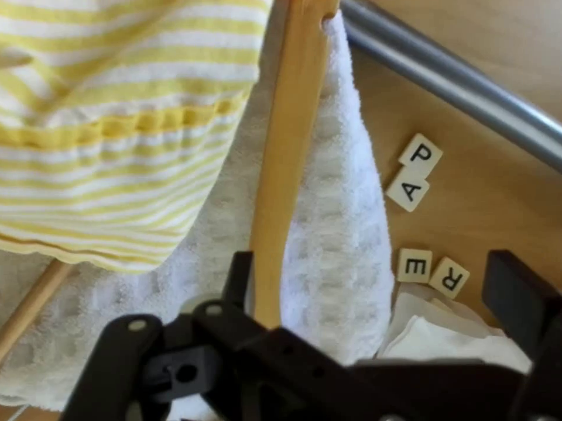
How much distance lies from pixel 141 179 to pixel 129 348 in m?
0.049

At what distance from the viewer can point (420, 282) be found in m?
0.240

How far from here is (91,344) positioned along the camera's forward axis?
0.196 meters

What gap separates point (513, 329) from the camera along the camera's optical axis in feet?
0.451

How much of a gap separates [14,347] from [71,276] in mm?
38

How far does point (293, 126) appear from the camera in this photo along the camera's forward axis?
0.619ft

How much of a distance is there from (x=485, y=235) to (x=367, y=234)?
0.278 ft

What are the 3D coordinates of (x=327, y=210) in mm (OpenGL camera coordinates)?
(23, 0, -208)

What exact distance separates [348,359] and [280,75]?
0.145 meters

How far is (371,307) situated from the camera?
215 mm

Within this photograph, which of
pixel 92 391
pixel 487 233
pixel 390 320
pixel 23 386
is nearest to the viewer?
pixel 92 391

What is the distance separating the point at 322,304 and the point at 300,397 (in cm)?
14.2

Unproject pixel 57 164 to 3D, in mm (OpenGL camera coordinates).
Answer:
(-54, 11, -105)

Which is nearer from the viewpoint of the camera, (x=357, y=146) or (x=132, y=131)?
(x=132, y=131)

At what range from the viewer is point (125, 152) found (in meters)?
0.113

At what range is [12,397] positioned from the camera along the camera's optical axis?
197 mm

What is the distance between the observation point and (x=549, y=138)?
0.213m

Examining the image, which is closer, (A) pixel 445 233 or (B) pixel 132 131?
(B) pixel 132 131

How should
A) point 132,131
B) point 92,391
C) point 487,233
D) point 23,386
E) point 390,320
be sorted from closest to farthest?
point 92,391
point 132,131
point 23,386
point 390,320
point 487,233

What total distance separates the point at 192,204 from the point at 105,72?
0.062 m

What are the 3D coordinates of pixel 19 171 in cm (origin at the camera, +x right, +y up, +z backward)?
(-6.3, 0.9, -10.4)

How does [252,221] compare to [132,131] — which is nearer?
[132,131]

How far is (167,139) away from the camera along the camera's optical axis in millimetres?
117
